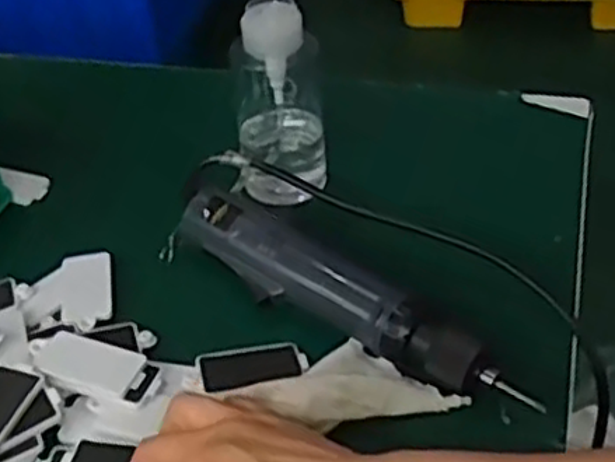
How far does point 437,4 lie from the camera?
87.81 inches

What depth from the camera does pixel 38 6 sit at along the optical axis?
1.861m

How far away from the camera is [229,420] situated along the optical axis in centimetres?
39.3

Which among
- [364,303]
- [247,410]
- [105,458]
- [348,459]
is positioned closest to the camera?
[348,459]

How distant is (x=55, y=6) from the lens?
185.1 cm

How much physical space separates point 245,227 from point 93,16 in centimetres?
142.3

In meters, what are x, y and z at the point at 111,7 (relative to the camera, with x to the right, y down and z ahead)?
(-0.411, -0.469, 1.821)

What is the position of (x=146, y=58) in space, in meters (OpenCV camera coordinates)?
(-0.338, -0.363, 1.822)

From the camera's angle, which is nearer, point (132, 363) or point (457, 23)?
point (132, 363)

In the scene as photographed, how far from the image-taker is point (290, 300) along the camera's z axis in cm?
53.1

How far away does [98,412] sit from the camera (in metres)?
0.480

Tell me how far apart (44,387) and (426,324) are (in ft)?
0.706

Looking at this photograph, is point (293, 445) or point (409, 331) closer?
point (293, 445)

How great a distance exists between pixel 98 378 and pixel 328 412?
0.427 ft

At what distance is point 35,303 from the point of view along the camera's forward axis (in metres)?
0.559

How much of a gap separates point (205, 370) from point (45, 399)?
8.9cm

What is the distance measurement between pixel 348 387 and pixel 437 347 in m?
0.055

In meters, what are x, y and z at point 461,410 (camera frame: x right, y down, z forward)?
(0.083, 0.098, 0.476)

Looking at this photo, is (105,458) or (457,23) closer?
(105,458)

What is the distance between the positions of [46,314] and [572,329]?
322mm

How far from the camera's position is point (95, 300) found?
1.817 ft

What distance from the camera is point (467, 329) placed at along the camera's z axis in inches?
18.92

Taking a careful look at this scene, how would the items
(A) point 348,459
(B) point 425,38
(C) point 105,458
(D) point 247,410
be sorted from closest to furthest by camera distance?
(A) point 348,459
(D) point 247,410
(C) point 105,458
(B) point 425,38
